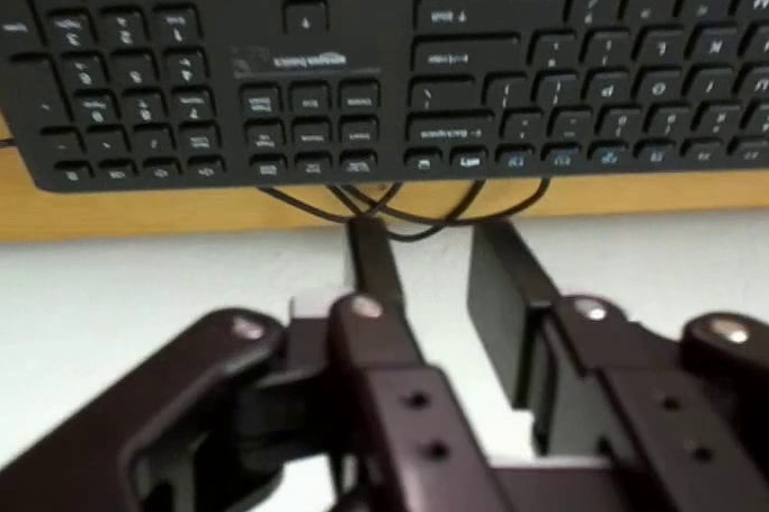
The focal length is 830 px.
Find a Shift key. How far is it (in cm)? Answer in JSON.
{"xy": [501, 11], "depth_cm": 28.6}
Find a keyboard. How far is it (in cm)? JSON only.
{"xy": [716, 20], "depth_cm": 28.7}
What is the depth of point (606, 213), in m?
0.423
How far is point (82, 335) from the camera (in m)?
0.446
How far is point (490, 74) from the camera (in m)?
0.311
